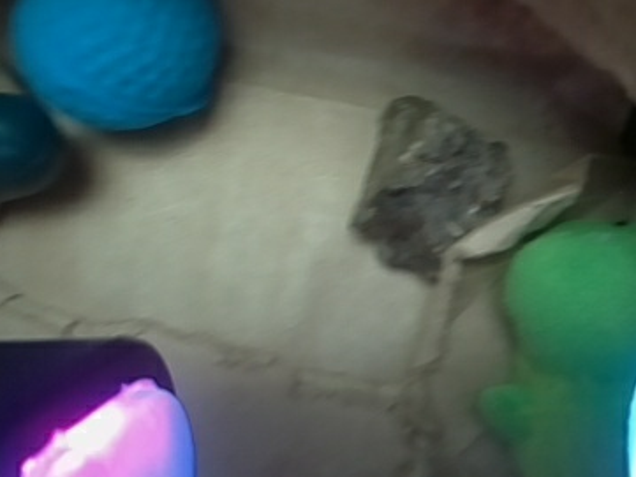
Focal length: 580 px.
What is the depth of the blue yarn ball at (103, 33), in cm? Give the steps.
Real size ≈ 4.1 cm
Opposite edges: (13, 33), (222, 33)
Apparent size = 222 - 13 = 209 px
Depth = focal length * real size / apparent size = 580 * 4.1 / 209 = 11.4 cm
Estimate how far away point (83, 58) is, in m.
0.11
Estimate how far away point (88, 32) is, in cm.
10.9
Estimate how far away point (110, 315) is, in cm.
13.2
